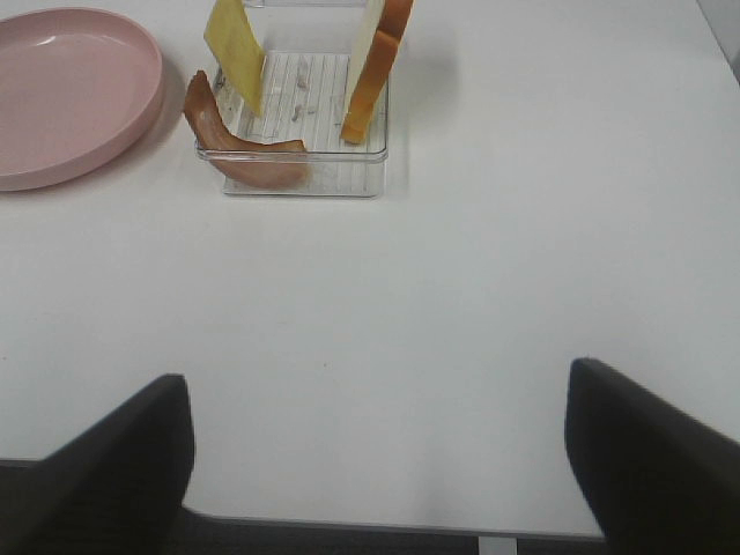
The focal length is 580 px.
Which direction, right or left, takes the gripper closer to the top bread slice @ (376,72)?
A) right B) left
A

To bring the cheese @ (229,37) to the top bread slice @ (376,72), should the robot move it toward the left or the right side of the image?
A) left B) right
B

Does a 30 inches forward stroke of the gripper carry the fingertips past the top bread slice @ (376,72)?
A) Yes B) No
A

